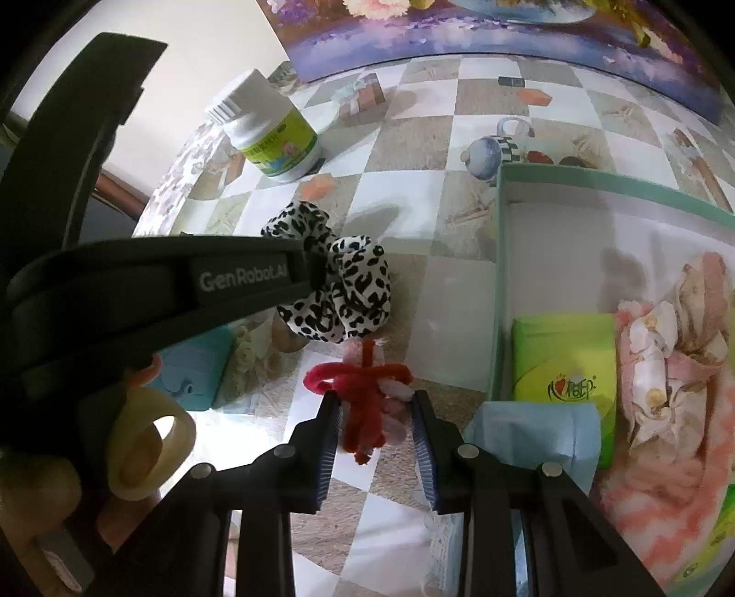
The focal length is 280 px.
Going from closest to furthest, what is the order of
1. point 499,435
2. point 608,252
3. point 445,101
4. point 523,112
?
point 499,435, point 608,252, point 523,112, point 445,101

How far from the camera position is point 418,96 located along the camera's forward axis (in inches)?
7.68

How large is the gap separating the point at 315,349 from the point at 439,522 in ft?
0.396

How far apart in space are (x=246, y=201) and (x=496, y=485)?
0.291 metres

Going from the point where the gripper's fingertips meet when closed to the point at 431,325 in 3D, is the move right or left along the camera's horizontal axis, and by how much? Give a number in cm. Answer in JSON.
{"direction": "right", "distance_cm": 2.9}

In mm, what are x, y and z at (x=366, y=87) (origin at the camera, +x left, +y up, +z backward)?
(6, 261, -231)

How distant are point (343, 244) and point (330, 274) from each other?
1.7 centimetres

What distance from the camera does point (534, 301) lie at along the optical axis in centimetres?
12.2

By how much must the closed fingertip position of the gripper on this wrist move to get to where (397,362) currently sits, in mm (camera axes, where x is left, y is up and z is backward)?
(-12, 16, -16)

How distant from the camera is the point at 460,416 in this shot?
0.126 metres

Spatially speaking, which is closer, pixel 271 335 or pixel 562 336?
pixel 562 336

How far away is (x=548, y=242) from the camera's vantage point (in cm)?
12.5

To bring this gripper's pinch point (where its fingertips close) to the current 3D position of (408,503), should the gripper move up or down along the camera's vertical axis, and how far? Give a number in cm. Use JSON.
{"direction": "down", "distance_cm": 5.6}

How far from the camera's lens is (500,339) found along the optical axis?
0.110m

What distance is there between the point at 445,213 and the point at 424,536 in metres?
0.181

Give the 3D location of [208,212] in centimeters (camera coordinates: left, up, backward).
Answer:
(19.0, 12.8, -26.8)

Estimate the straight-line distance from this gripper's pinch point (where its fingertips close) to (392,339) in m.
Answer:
0.036

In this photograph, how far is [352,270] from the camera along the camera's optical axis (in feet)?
0.434

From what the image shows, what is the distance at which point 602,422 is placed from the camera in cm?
7.7

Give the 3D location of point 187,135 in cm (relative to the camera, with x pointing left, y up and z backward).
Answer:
(52.8, 53.6, -54.0)

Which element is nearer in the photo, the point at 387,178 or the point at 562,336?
the point at 562,336

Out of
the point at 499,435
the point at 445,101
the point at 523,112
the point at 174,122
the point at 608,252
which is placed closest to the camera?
the point at 499,435

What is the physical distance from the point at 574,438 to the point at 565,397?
0.79 inches

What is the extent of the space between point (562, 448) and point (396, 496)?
8.9cm

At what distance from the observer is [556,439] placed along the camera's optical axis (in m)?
0.072

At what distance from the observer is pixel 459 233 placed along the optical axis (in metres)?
0.150

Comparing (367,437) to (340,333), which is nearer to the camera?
(367,437)
